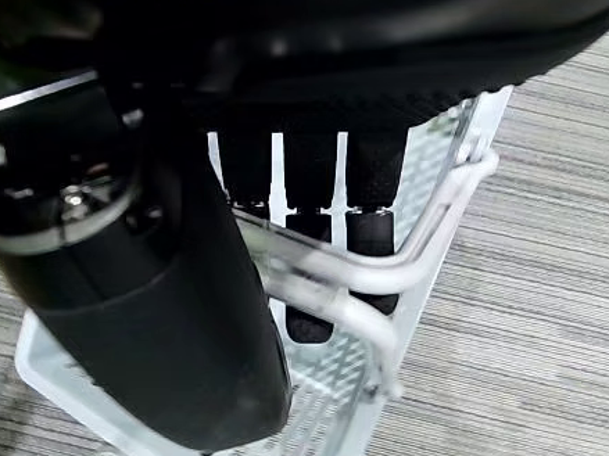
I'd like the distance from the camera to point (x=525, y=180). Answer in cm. 73.0
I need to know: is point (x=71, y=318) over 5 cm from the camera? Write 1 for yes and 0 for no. 1
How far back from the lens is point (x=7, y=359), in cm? 56.1
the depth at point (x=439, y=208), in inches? 6.5
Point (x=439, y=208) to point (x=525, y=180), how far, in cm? 65.1
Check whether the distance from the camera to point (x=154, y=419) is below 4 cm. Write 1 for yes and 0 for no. 0
